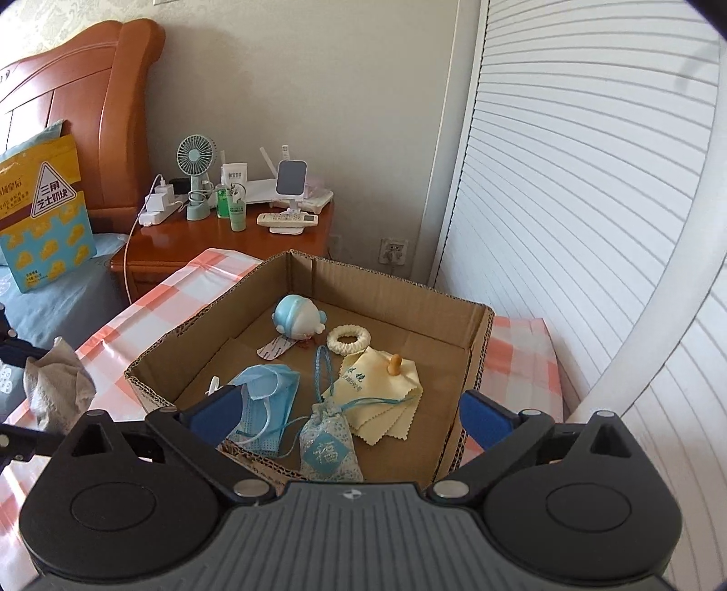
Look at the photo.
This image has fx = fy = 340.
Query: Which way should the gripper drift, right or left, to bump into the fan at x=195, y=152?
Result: left
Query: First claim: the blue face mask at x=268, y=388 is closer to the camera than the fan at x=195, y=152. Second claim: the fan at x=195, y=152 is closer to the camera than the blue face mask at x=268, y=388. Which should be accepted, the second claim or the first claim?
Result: the first claim
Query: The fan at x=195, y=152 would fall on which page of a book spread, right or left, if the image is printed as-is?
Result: left
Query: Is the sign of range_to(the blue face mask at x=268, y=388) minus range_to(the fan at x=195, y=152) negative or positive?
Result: negative
